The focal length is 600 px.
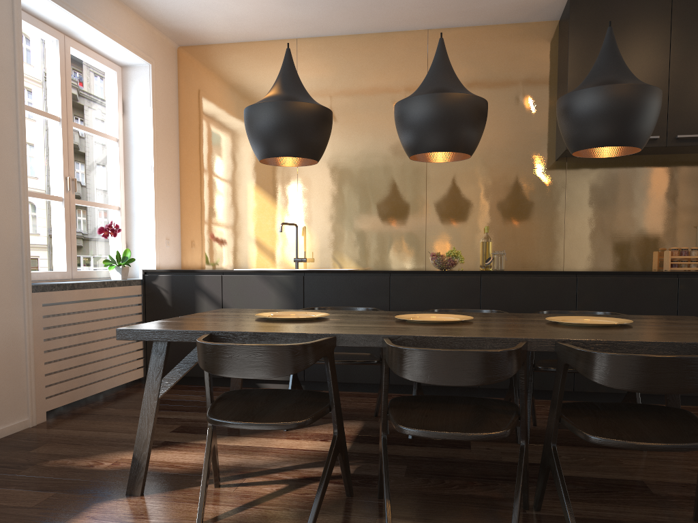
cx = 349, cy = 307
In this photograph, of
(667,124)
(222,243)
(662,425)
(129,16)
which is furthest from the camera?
(222,243)

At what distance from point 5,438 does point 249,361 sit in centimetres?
200

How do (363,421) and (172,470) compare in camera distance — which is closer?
(172,470)

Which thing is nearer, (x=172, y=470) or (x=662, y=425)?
(x=662, y=425)

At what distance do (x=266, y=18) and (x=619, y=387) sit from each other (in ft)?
12.9

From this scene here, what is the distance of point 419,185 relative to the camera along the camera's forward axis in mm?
4870

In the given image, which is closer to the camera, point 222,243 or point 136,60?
point 136,60

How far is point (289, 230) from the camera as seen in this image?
5.09 metres

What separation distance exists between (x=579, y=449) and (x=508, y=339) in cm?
126

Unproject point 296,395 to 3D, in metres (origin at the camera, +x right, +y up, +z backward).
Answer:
(-0.21, -0.36, -2.43)

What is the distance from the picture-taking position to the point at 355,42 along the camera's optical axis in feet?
16.0

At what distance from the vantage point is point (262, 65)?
5035mm

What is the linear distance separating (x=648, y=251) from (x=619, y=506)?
284cm

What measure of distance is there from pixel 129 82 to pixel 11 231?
200 centimetres

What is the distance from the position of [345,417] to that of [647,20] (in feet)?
10.9

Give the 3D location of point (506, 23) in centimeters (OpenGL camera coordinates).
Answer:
(121, 219, -465)

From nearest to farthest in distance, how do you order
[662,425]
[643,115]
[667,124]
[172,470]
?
[662,425]
[643,115]
[172,470]
[667,124]

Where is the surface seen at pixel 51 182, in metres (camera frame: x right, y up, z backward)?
(-12.07, 5.03, -24.46)

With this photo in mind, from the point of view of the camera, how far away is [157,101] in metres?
4.85

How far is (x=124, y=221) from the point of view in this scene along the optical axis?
4.82 metres

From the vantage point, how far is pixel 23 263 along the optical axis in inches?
133

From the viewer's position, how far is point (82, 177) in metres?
47.1

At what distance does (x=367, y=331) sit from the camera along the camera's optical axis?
90.5 inches
